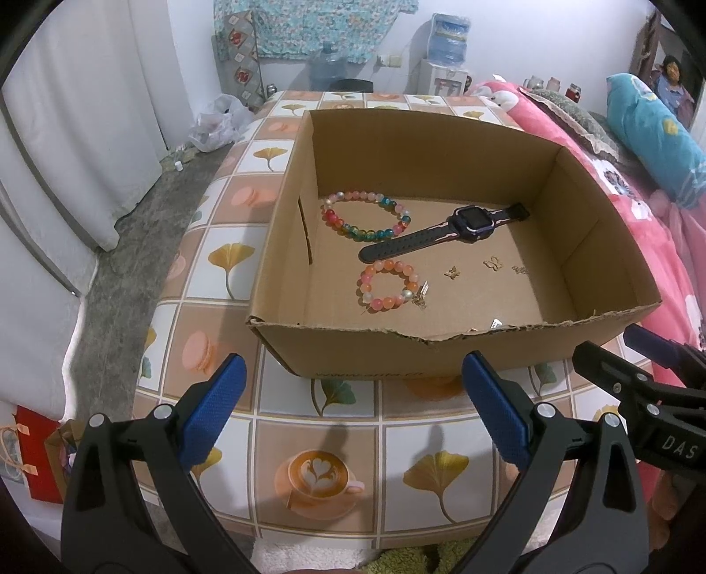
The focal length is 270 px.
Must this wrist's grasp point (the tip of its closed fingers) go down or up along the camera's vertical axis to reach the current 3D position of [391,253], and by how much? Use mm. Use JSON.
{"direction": "up", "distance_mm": 62}

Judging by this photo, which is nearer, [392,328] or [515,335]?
[515,335]

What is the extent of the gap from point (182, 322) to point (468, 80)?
2.11 m

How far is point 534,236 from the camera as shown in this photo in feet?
0.94

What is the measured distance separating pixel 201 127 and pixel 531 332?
163.5 cm

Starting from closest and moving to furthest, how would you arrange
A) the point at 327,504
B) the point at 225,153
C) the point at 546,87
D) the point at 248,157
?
the point at 327,504
the point at 248,157
the point at 546,87
the point at 225,153

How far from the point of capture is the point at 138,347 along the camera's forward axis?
2.214 ft

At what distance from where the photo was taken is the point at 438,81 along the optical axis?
1356 mm

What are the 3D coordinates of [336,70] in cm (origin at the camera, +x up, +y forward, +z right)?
(137.1, 137.6, -12.3)

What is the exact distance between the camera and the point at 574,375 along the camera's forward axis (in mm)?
194

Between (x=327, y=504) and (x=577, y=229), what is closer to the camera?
(x=327, y=504)

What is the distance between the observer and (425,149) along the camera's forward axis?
25.7 centimetres

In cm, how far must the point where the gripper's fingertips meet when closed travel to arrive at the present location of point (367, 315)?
10.0

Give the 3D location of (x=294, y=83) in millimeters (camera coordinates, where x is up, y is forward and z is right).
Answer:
(1406, 1518, -429)

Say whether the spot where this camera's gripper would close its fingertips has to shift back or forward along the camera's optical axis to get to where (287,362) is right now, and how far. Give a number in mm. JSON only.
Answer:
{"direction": "forward", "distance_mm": 28}

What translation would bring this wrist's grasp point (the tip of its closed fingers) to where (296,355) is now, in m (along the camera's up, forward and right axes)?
(-0.005, 0.010, -0.031)

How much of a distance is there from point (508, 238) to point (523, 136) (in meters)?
0.12

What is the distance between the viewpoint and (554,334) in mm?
120

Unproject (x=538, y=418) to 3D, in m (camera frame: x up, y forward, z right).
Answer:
(-0.040, 0.058, 0.053)

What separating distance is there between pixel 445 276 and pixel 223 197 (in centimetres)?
28.7

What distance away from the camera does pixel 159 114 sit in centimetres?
106.7

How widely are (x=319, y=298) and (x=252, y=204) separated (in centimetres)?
15.9

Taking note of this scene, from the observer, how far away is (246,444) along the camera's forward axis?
17.0 centimetres

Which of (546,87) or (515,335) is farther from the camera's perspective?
(546,87)

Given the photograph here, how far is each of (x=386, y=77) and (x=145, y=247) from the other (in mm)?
1837

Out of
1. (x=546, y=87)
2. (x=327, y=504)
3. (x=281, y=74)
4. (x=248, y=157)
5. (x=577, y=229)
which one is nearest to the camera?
(x=327, y=504)

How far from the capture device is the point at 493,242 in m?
0.28
